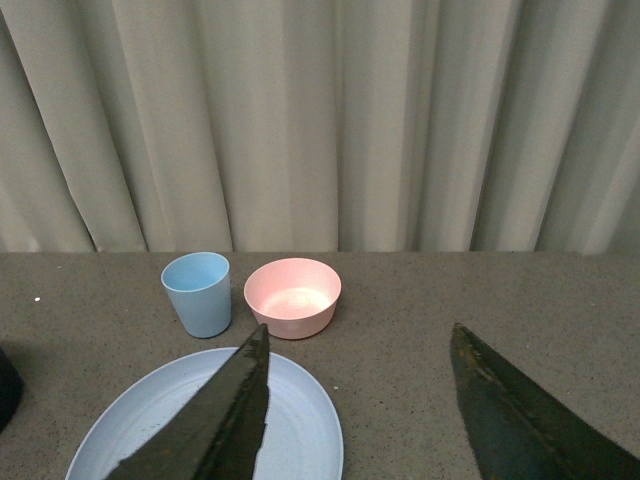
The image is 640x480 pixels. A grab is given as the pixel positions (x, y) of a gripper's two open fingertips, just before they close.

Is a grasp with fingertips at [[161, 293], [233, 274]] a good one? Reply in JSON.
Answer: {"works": true}

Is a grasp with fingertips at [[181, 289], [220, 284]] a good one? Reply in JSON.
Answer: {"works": false, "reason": "too_narrow"}

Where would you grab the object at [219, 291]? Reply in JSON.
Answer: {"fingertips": [[161, 299], [237, 280]]}

